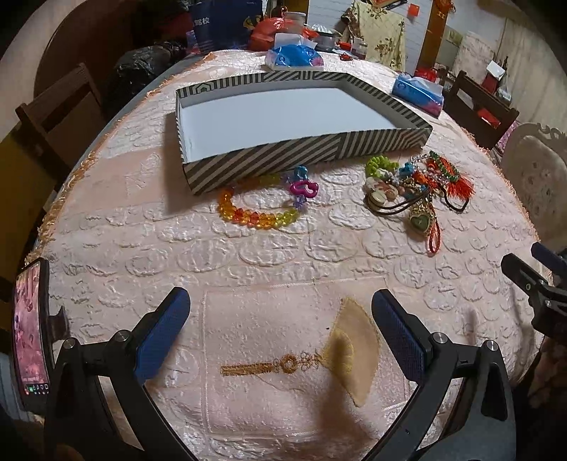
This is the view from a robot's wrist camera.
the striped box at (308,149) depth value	19.1 centimeters
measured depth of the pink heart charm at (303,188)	17.8 centimeters
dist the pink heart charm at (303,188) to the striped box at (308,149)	4.3 centimeters
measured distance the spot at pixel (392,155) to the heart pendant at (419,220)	11.4 centimeters
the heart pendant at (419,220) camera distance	17.0 centimeters
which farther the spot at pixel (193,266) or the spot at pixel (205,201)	the spot at pixel (205,201)
